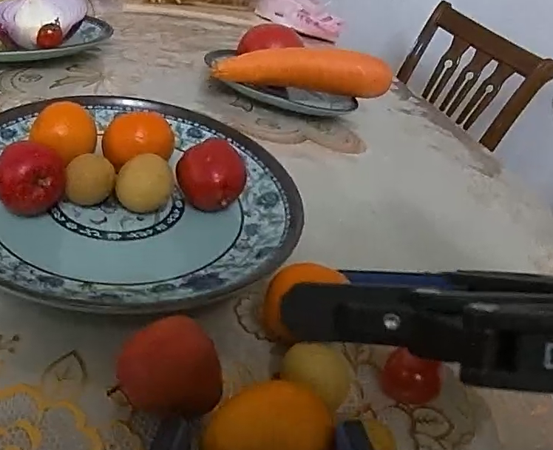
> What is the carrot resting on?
A small plate at the back
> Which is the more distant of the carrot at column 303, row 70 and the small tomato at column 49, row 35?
the carrot
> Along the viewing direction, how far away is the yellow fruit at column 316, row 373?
137 mm
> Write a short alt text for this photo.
Fruit and vegetables sit on patterned plates and a covered table, with a dark gripper reaching in from the right.
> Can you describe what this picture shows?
A table with a floral-patterned surface holds plates and loose pieces of red, orange and yellowish produce, with black mechanical parts in the foreground and a wooden chair behind.
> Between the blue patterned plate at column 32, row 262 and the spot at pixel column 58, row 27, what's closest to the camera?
the blue patterned plate at column 32, row 262
